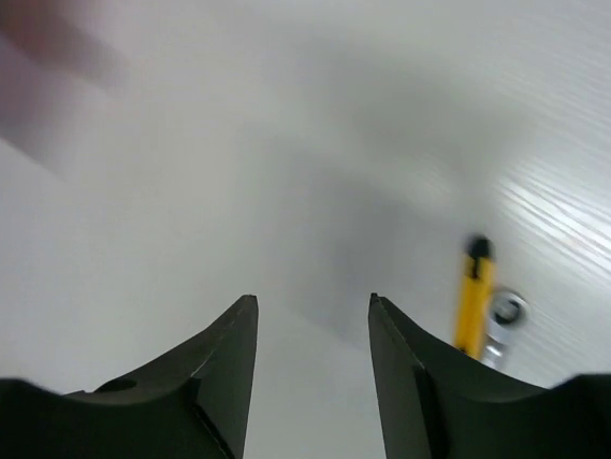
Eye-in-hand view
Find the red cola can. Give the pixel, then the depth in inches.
Not in this picture.
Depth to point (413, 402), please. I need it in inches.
3.1
